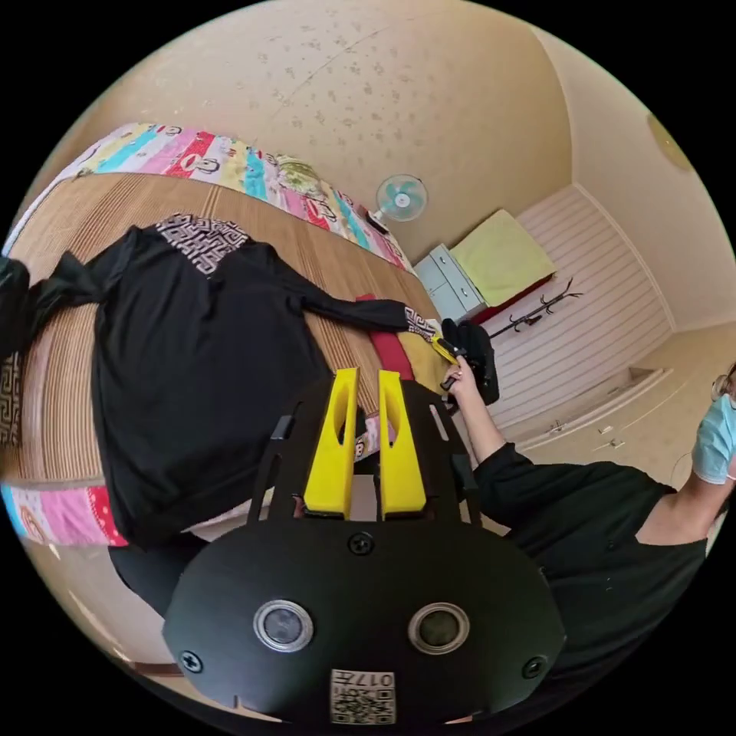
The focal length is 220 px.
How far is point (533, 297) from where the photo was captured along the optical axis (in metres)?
1.982

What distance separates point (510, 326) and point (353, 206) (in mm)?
1997

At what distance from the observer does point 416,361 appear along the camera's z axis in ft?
2.021

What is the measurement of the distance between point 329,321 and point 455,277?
6.935ft

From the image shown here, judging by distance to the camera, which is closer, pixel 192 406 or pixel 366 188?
pixel 192 406

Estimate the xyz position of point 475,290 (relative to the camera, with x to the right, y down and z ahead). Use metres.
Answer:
(1.097, -0.899, 2.057)

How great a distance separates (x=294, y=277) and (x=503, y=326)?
8.218ft

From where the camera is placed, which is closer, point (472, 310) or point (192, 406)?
point (192, 406)

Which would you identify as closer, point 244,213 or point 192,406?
point 192,406

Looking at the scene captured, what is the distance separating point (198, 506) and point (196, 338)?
25.2 centimetres

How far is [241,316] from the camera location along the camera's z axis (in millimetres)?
358

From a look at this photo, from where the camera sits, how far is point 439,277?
225.2 cm

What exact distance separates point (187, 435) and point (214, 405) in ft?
0.201

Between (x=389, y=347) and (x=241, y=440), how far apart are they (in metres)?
0.459

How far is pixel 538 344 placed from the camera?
206.3 centimetres

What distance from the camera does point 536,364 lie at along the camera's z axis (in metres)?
2.107

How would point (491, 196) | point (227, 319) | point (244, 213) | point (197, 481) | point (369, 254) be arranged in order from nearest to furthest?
point (197, 481)
point (227, 319)
point (244, 213)
point (369, 254)
point (491, 196)

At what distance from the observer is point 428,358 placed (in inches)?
24.58

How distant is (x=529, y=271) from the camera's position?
1.790m

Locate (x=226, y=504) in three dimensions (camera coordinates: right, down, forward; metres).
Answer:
(-0.207, 0.183, 0.229)

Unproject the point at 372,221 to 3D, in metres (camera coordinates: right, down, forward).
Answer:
(-0.002, -1.173, 1.413)

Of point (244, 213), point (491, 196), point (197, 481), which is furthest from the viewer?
point (491, 196)

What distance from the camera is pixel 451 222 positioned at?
195.3cm
